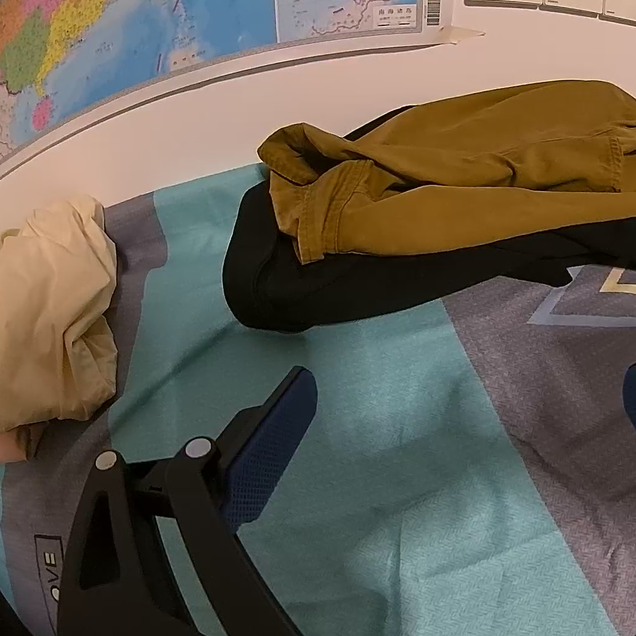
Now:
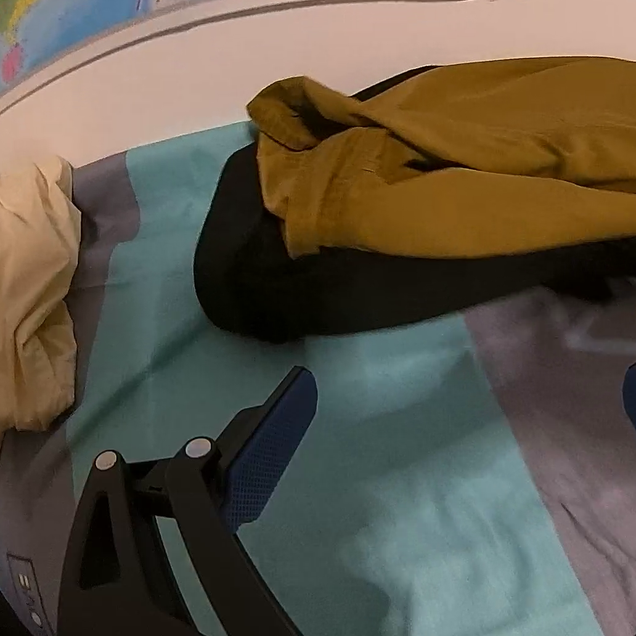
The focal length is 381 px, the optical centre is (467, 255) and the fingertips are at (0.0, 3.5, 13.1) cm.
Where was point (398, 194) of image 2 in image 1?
[383, 208]
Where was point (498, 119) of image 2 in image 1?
[464, 144]
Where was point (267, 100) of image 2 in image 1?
[274, 144]
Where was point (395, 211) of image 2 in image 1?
[382, 221]
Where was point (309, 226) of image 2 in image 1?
[315, 239]
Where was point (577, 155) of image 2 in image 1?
[528, 166]
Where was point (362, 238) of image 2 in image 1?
[357, 245]
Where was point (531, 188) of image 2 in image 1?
[491, 196]
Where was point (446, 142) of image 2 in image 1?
[419, 166]
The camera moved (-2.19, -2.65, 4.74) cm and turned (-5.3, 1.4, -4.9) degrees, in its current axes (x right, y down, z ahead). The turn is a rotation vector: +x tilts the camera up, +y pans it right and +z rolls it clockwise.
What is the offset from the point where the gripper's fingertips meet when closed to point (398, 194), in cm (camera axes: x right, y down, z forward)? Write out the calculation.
Match in image 1: (383, 208)
Lens distortion: small
Without the rotation = (383, 208) rotated by (5.3, -1.4, 4.9) degrees = (378, 164)
Disparity in y = 164 - 194 = -30 px
Pixels from centre = 164 - 255 = -91 px
Depth = (focal length · move down - pixels from centre · move ahead) / disparity = (381 · (-2.65) - (-91) · 4.74) / (-30) = (-1009.65 - (-431.34)) / (-30) = -578.31 / (-30) = 19.3 cm
Right of the camera = (x - centre x) · depth / focal length = (398 - 467) · 19.3 / 381 = -3.5 cm
Down from the camera = (y - centre y) · depth / focal length = (194 - 255) · 19.3 / 381 = -3.1 cm
From the fingertips = (right, down, depth) - fingertips = (-3.5, -3.1, 19.3) - (0.0, 3.5, 13.1) = (-3.5, -6.6, 6.2) cm
Would the fingertips close on that exact spot? no
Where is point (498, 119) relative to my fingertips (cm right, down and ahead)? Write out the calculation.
Match in image 1: (464, 144)
Lens distortion: too large to triangulate
Depth ≈ 25.7 cm
Right of the camera ≈ 2.3 cm
Down from the camera ≈ -9.6 cm
From the fingertips = (right, down, depth) - fingertips = (2.3, -9.6, 25.7) - (0.0, 3.5, 13.1) = (2.3, -13.1, 12.6) cm
Would the fingertips close on that exact spot? no
